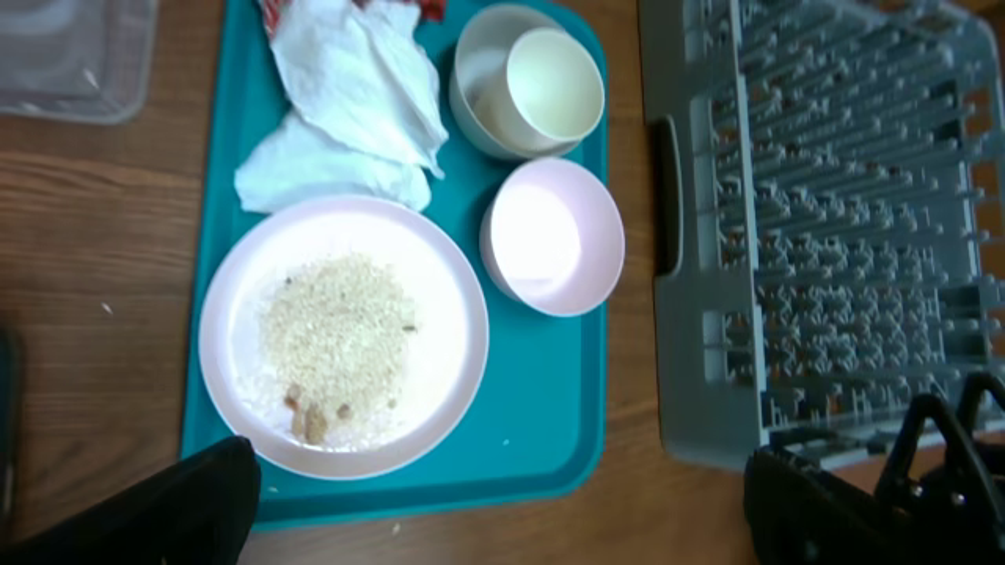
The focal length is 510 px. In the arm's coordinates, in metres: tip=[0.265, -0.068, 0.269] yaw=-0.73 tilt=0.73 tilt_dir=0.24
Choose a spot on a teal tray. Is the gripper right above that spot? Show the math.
Teal tray: pixel (518, 454)
Where the gripper would land: (314, 381)
Error right in the picture ≈ 0.157 m
Error up in the picture ≈ -0.060 m
Picture right, in the arm's axes = (cos(yaw), sin(yaw)) = (cos(-0.73), sin(-0.73)) = (0.745, -0.667)
Picture up, in the arm's axes = (-sin(yaw), cos(yaw)) = (0.667, 0.745)
Move = error right × picture right + error up × picture up = 0.157 × (0.745, -0.667) + (-0.060) × (0.667, 0.745) = (0.077, -0.149) m
New position = tip + move = (0.265, -0.068) + (0.077, -0.149) = (0.342, -0.217) m
Distance to move = √(0.077² + (-0.149)²) = 0.168 m
Lined up (within 0.02 m)? 0.168 ≥ 0.02, so no
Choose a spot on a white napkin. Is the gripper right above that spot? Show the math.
White napkin: pixel (354, 143)
Where the gripper would land: (314, 381)
Error right in the picture ≈ 0.015 m
Error up in the picture ≈ 0.161 m
Picture right, in the arm's axes = (cos(yaw), sin(yaw)) = (cos(-0.73), sin(-0.73)) = (0.745, -0.667)
Picture up, in the arm's axes = (-sin(yaw), cos(yaw)) = (0.667, 0.745)
Move = error right × picture right + error up × picture up = 0.015 × (0.745, -0.667) + 0.161 × (0.667, 0.745) = (0.119, 0.110) m
New position = tip + move = (0.265, -0.068) + (0.119, 0.110) = (0.384, 0.042) m
Distance to move = √(0.119² + 0.110²) = 0.162 m
Lined up (within 0.02 m)? 0.162 ≥ 0.02, so no
